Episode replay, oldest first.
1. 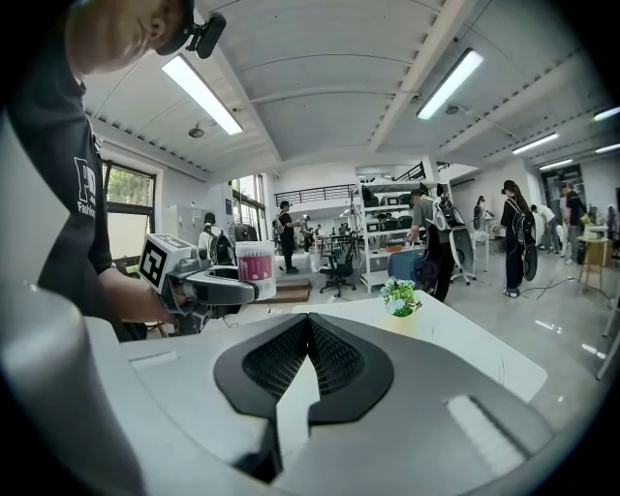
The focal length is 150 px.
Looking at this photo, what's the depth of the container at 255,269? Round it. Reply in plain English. Roughly 0.2m from the viewpoint.
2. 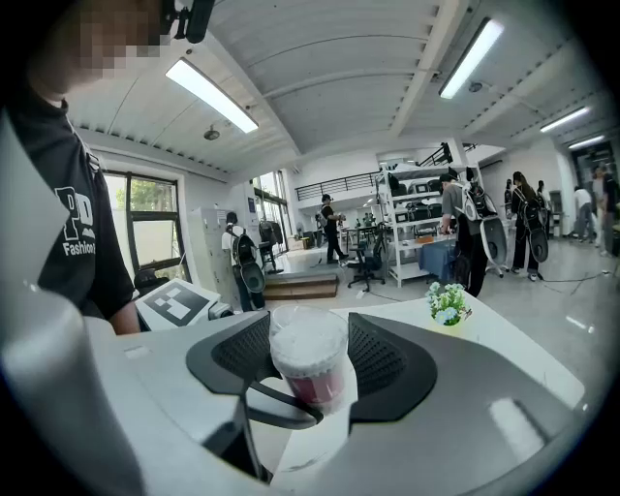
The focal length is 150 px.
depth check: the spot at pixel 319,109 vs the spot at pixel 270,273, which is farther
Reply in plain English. The spot at pixel 270,273, by depth.
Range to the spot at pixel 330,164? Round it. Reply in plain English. I'd say 4.8m.
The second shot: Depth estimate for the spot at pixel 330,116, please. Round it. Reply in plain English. Around 1.9m.
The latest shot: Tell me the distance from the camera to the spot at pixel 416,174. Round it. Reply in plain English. 2.1m.
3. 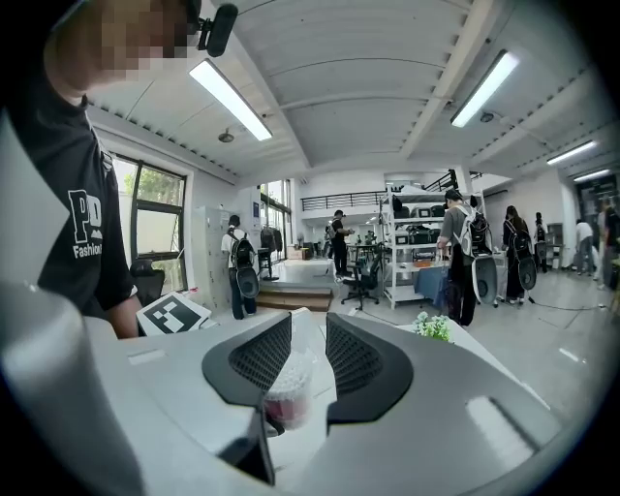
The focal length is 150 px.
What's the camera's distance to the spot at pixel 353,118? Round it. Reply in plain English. That's 1.7m.
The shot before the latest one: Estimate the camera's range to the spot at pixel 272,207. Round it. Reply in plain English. 5.1m from the camera.
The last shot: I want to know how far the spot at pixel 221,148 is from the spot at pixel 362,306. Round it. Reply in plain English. That's roughly 3.7m.
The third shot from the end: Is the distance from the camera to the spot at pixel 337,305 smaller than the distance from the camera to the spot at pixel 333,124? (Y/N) Y
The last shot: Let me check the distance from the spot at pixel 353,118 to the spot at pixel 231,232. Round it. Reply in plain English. About 2.5m apart.
